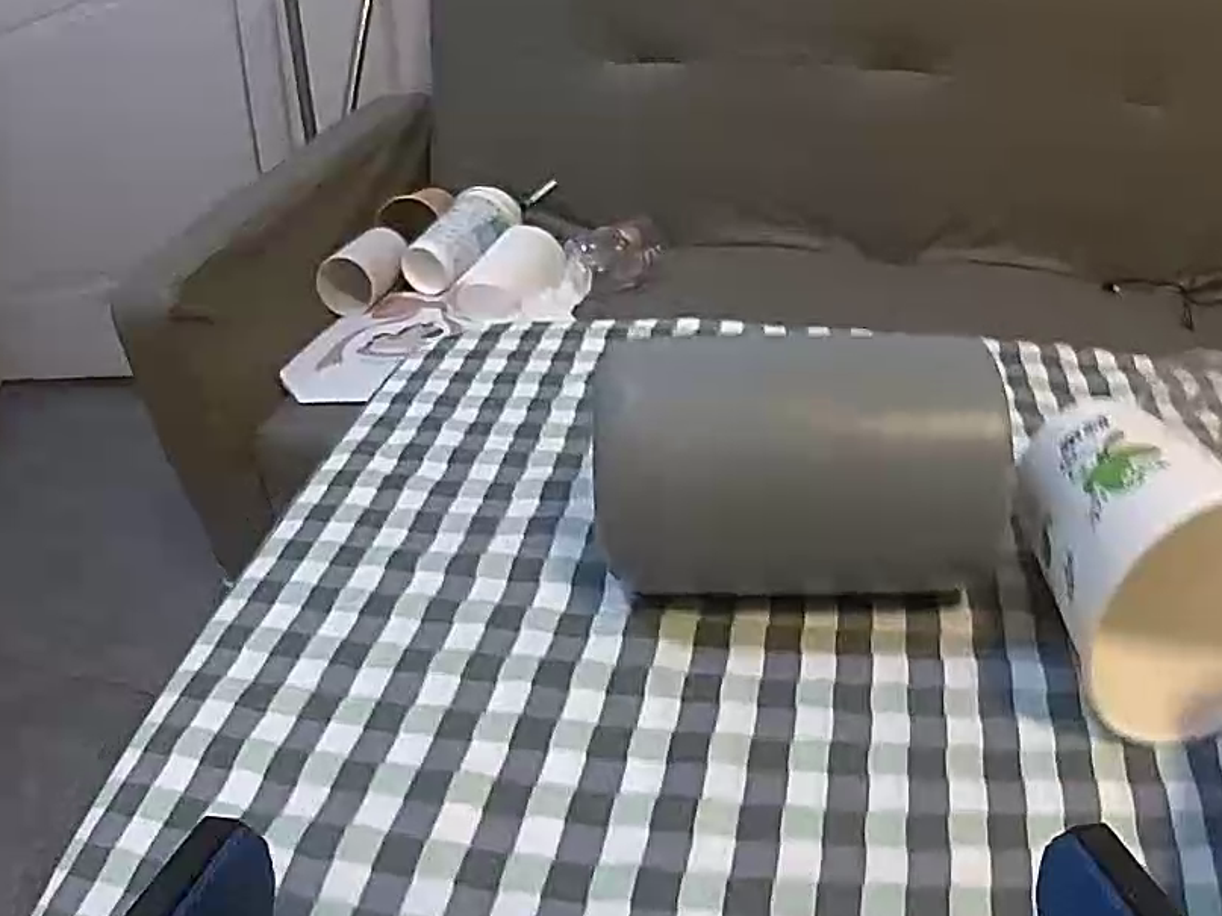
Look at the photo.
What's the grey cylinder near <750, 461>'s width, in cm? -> 6.5 cm
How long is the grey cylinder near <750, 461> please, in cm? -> Maybe 10.1 cm.
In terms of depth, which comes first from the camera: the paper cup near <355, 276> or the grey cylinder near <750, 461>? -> The grey cylinder, by the look of it.
